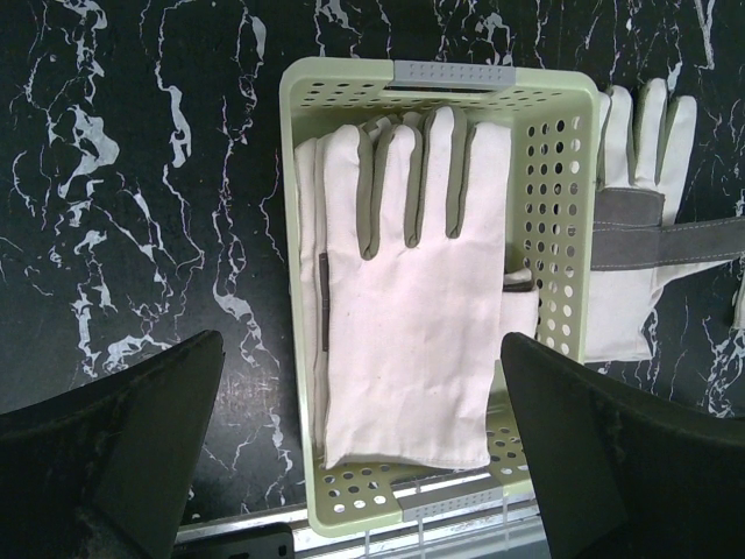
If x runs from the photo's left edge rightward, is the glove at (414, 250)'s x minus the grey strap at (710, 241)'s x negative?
yes
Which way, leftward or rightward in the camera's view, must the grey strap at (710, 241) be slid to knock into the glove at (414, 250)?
leftward
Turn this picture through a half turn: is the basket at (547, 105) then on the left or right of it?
left
